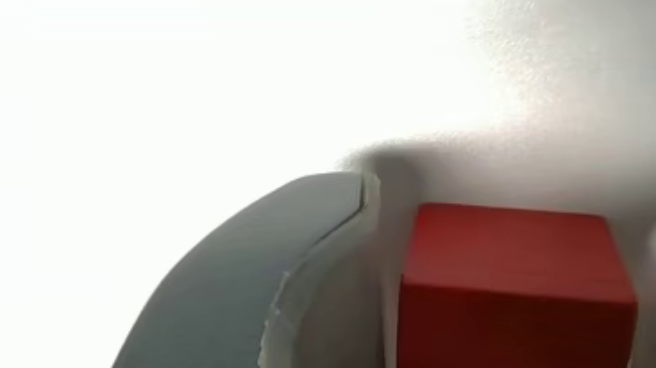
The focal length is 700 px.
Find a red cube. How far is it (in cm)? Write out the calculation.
Position in the image: (515, 297)
Opposite edges: (400, 328), (632, 339)
Apparent size = sqrt((632 - 400)^2 + (339 - 328)^2) = 232 px
Real size: about 3.8 cm
Distance = focal length * real size / apparent size = 700 * 3.8 / 232 = 11.5 cm
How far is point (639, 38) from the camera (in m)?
0.133
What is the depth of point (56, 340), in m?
0.189
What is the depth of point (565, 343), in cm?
11.6
